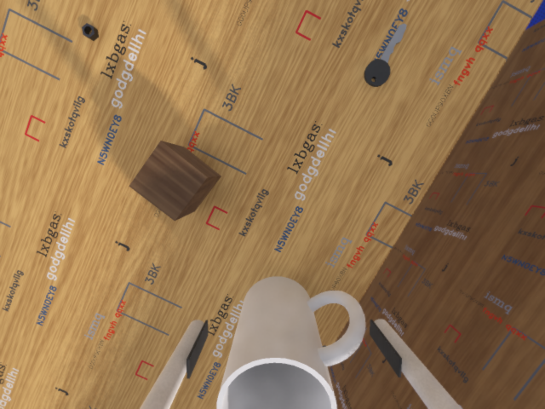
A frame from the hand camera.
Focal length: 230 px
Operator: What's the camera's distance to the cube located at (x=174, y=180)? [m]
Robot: 0.165 metres
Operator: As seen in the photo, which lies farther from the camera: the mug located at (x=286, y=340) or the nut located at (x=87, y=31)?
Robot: the nut
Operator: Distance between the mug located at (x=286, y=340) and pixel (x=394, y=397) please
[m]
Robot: 0.552 metres
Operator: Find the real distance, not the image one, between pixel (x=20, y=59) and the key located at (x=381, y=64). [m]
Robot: 0.306 metres
